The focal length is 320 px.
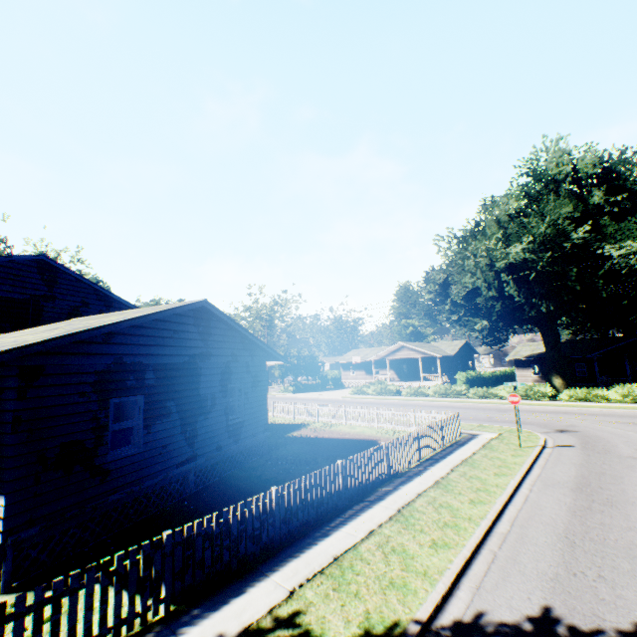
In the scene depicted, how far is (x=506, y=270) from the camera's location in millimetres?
26812

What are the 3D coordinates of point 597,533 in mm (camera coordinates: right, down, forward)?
(6372, 4918, 7270)

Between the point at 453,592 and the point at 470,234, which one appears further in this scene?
the point at 470,234

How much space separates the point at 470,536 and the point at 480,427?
12.6 m

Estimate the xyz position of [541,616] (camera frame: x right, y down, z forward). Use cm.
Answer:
(356, 475, 507)

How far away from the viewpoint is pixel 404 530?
25.0 feet

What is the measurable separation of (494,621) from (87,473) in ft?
29.5

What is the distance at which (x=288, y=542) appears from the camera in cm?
735

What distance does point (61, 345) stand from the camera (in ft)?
25.0

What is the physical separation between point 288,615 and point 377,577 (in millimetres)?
1804

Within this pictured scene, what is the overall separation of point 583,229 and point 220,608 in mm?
37605

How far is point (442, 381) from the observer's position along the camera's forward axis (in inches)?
1650

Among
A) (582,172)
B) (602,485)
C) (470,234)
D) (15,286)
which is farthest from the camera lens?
(470,234)

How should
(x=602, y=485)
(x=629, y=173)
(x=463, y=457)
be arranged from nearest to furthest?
(x=602, y=485) < (x=463, y=457) < (x=629, y=173)

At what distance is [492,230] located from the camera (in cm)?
3288

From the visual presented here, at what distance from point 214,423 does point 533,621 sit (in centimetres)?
1033

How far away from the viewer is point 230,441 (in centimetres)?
1295

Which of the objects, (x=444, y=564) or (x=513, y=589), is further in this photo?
(x=444, y=564)

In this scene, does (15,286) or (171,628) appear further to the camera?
(15,286)

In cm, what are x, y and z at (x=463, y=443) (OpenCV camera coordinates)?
(688, 593, 1512)

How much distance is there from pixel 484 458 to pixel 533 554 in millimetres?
6485

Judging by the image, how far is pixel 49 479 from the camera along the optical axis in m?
7.12

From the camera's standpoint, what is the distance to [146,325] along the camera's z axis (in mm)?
9844
